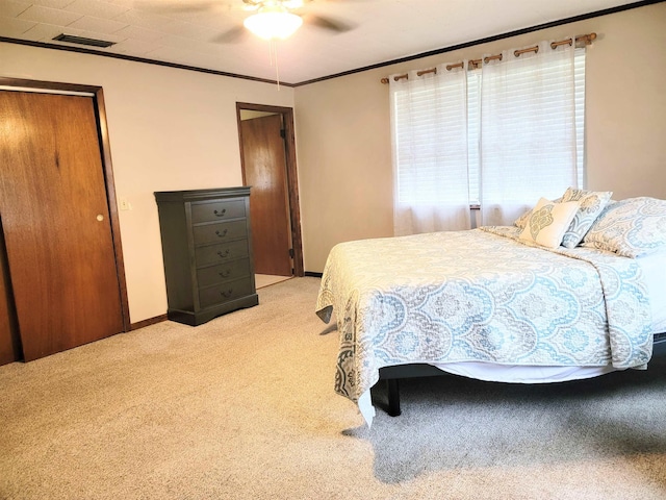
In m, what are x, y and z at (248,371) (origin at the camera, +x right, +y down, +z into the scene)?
(-0.55, 0.79, 2.97)

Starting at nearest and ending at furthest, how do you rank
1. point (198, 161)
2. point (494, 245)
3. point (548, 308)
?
1. point (548, 308)
2. point (494, 245)
3. point (198, 161)

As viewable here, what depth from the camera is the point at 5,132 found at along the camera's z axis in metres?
3.19

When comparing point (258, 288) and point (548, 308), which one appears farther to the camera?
point (258, 288)

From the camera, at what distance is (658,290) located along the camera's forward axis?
217 centimetres

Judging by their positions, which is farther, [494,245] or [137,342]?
[137,342]

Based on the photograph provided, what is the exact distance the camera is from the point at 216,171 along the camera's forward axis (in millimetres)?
4688

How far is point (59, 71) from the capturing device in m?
3.48

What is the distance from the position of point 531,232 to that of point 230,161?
3135 millimetres

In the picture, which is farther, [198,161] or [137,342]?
[198,161]

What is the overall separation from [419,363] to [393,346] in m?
0.14

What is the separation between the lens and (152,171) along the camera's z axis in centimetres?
409

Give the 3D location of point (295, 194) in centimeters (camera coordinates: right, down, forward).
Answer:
(-47, -69, 564)

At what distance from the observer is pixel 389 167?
486 centimetres

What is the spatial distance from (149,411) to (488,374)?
1806 millimetres

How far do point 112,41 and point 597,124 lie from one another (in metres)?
3.82

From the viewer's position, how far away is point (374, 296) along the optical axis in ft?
6.56

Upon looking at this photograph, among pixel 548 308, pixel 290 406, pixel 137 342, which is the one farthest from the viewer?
pixel 137 342

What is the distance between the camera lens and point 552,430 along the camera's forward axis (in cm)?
211

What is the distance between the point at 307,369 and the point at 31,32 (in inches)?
117

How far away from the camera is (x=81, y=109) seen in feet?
11.9

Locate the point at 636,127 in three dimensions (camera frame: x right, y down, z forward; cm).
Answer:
(231, -93, 346)

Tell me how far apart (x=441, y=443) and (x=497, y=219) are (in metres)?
2.55
